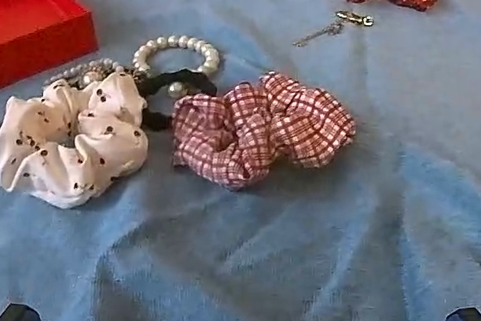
Lengthwise, the red plaid scrunchie @ (230, 140) comes in at around 9.1cm.
